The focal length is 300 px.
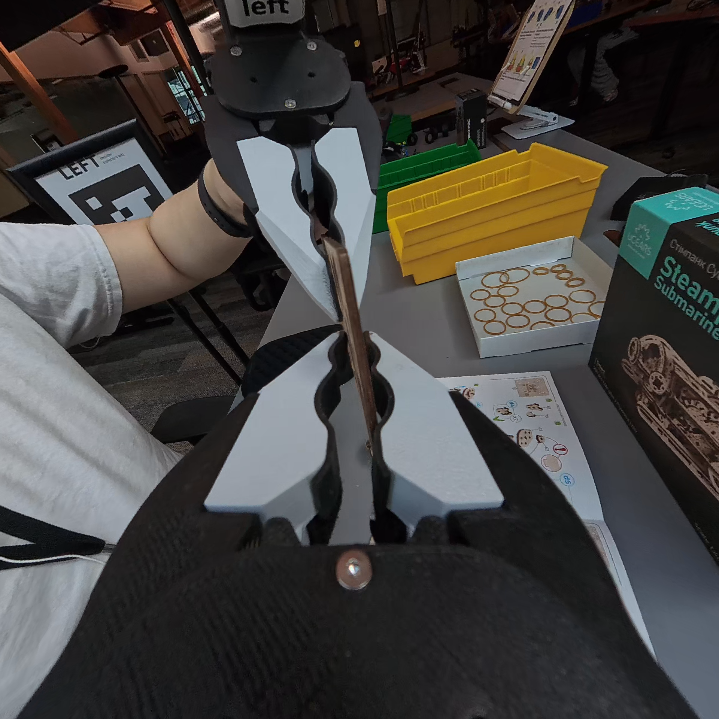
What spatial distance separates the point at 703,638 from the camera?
7.00 inches

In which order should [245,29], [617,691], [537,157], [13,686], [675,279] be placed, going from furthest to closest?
[537,157]
[13,686]
[675,279]
[245,29]
[617,691]

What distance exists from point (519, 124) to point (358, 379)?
4.521 feet

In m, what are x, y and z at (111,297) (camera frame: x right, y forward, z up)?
(-0.299, 0.363, 0.075)

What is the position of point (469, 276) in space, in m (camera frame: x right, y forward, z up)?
(0.180, 0.493, 0.135)

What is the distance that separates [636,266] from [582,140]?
87.9cm

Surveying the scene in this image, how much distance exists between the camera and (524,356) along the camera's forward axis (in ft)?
1.170

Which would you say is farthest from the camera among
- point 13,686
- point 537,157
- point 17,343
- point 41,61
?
point 41,61

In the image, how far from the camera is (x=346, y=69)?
0.543 ft

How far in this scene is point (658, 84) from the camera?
295.9 cm

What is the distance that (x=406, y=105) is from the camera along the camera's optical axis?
5.797ft

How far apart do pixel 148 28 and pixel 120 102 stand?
119.3 centimetres

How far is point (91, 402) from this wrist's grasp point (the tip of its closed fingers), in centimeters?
34.0

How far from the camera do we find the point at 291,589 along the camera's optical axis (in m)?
0.048

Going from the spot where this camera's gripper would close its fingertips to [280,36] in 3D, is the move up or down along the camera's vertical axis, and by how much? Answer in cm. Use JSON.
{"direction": "up", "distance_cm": 16.3}

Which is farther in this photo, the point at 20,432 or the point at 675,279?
the point at 20,432

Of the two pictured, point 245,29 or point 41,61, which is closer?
point 245,29

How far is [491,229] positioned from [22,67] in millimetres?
6965

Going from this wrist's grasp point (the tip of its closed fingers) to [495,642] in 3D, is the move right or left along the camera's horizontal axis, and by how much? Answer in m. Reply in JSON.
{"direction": "right", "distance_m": 0.021}

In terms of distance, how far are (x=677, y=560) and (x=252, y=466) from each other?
295 millimetres

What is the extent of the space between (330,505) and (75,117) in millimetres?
7087

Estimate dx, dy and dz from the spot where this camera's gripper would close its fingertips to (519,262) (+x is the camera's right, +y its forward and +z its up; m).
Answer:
(0.250, 0.317, 0.138)

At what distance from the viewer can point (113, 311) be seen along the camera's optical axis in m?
0.375

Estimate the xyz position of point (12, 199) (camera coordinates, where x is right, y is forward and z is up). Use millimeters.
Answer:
(-5077, 4409, 2345)

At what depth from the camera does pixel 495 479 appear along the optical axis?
69 mm

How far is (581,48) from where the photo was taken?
9.757 feet

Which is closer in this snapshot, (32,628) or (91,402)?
(32,628)
